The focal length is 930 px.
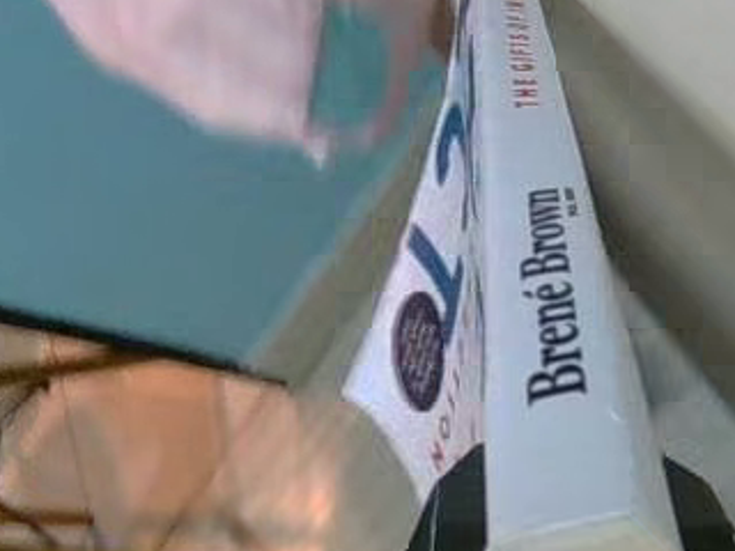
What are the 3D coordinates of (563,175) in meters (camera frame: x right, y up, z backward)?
(0.022, 0.011, -0.102)

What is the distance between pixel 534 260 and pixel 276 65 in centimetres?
18.6

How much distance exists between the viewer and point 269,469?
1.036m

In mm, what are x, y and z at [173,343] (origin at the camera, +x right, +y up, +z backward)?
(-189, -69, -947)

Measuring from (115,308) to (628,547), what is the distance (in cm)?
87.1

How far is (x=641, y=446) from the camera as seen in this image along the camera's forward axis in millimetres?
66

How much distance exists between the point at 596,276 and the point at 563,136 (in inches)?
1.32

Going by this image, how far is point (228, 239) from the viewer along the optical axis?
0.893 meters

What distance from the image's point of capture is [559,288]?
0.269 ft

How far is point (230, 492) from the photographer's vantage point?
108.0 centimetres

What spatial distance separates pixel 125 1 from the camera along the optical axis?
281 mm

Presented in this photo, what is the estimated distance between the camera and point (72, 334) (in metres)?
0.900

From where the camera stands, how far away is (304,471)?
3.252 ft

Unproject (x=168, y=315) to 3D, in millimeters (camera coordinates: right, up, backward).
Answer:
(-188, -40, -922)

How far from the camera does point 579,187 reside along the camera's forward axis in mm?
99
